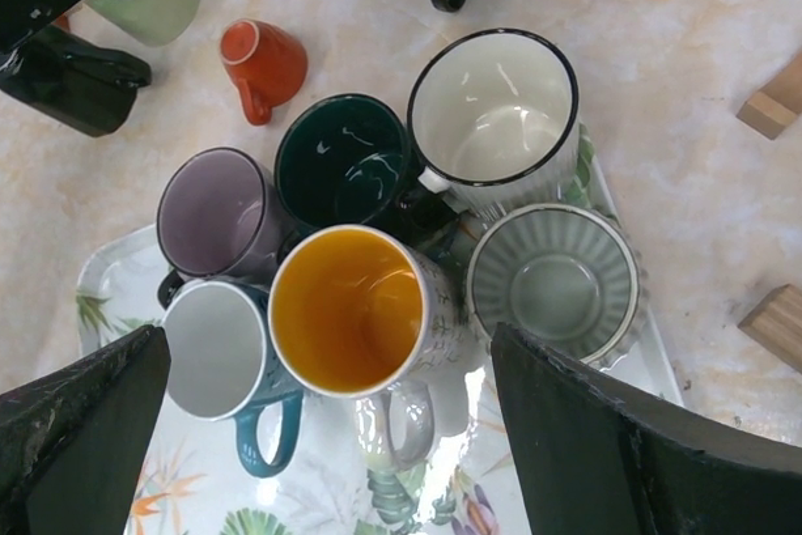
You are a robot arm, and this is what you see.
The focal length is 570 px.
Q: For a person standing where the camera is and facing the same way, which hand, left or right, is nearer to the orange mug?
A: left
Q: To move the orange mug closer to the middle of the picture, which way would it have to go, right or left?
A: right
